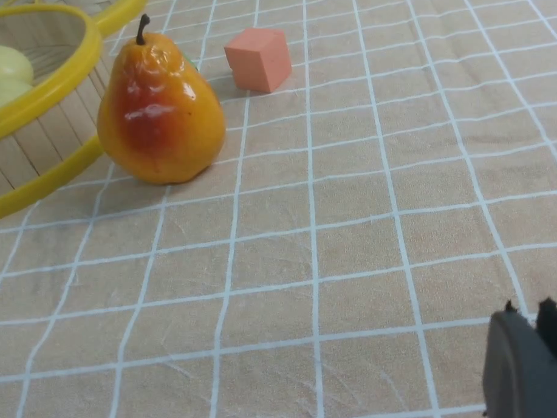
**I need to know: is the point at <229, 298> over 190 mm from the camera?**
Yes

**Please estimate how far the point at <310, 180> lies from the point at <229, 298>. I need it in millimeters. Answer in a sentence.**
Between the point at <310, 180> and the point at <229, 298>, the distance is 98 mm.

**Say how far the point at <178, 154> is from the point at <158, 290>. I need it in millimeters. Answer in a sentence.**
The estimated distance from the point at <158, 290> to the point at <178, 154> is 89 mm.

